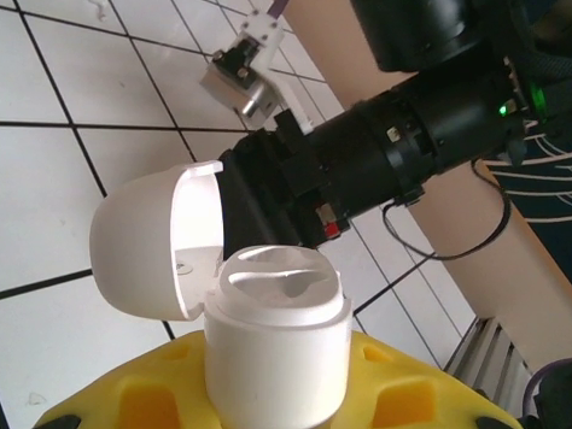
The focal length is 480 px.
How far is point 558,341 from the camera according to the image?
27.17 inches

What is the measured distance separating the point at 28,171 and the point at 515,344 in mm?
693

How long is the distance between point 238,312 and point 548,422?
415 millimetres

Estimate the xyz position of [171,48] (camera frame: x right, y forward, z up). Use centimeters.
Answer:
(-11.0, 44.5, 16.0)

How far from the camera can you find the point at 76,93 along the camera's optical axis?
318 millimetres

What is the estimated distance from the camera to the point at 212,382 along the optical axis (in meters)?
0.066

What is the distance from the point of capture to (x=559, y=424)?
1.240ft

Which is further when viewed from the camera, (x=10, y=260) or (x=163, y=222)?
(x=10, y=260)

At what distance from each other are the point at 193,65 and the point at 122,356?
1.010 ft

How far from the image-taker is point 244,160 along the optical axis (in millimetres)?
246

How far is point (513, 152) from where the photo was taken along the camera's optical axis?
0.860ft

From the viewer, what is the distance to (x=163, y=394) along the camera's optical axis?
70 mm

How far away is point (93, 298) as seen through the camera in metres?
0.249

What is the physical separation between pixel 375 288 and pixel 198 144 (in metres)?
0.233

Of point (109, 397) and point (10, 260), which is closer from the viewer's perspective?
point (109, 397)

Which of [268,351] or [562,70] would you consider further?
[562,70]

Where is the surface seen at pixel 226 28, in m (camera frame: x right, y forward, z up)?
(-0.073, 0.567, 0.227)
